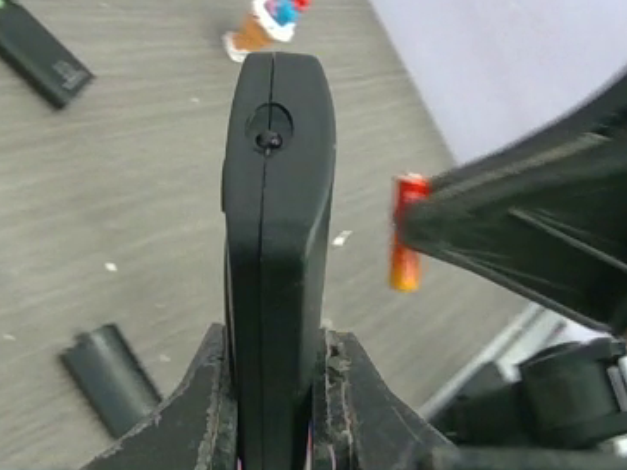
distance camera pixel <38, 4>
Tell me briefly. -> Close to 18.9 inches.
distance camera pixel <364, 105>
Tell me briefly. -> Close to 29.5 inches.
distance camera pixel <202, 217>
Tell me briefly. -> Close to 20.1 inches.
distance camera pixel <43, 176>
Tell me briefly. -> Close to 16.9 inches.
